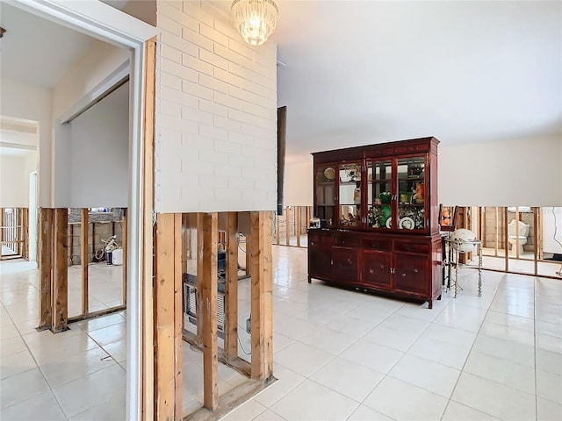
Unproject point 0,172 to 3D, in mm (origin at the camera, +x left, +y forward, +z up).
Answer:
(7121, 7395, 970)

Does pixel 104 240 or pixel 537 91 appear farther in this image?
pixel 104 240

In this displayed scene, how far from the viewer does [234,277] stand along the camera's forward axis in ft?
8.35

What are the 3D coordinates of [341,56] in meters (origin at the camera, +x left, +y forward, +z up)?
(-0.52, 2.53, 1.34)

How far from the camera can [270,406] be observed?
2.01 meters

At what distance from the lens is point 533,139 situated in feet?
17.8

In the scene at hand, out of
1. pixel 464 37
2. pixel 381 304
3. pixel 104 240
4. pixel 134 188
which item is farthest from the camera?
pixel 104 240

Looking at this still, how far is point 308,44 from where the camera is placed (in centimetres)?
234

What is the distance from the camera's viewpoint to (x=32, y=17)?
6.72 feet

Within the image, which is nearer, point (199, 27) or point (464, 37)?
point (199, 27)

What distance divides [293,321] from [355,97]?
9.17 ft

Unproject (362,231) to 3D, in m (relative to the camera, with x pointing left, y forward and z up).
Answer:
(-1.27, 4.55, -0.34)

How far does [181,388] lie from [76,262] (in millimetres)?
6558

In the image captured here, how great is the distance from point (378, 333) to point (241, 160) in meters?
2.41

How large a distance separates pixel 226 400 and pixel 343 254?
3.07 metres

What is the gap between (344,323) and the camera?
3451 mm

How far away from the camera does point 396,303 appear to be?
4.13 metres

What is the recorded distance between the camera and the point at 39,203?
3412mm

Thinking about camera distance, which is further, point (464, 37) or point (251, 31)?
point (464, 37)

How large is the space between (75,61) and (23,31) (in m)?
0.52

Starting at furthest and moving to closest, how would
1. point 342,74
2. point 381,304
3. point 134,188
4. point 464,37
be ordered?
point 381,304 → point 342,74 → point 464,37 → point 134,188

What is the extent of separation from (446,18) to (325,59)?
94 cm

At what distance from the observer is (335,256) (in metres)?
4.82
